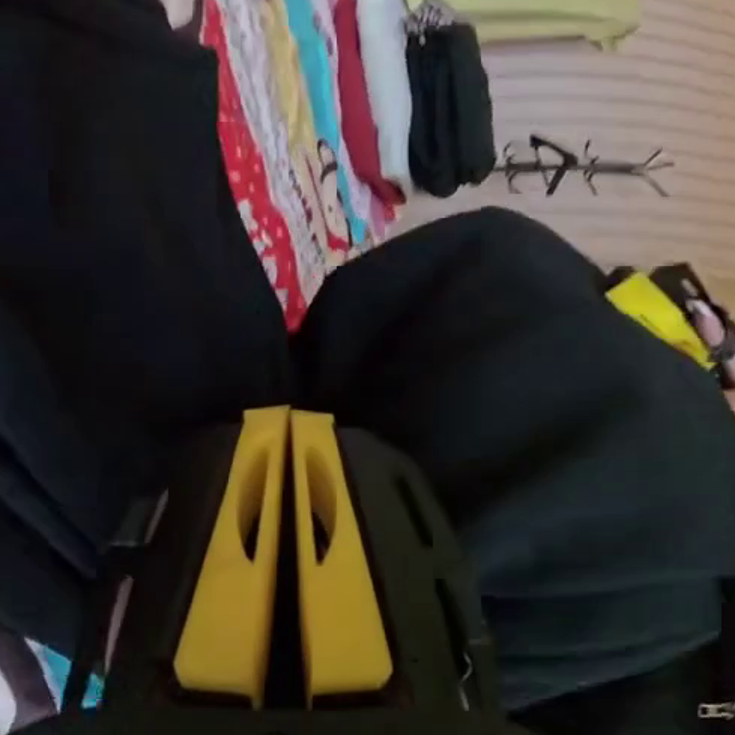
Need the closer of point (535, 133) and point (266, 119) to the camera.
Point (266, 119).
Point (378, 65) closer than point (638, 248)? Return a boolean.
True
Depth check: which is nearer the camera, point (187, 669) or point (526, 142)?
Point (187, 669).
Determine whether point (60, 729) is located at a distance greater than 2.3 cm from the camera. Return a boolean.
True
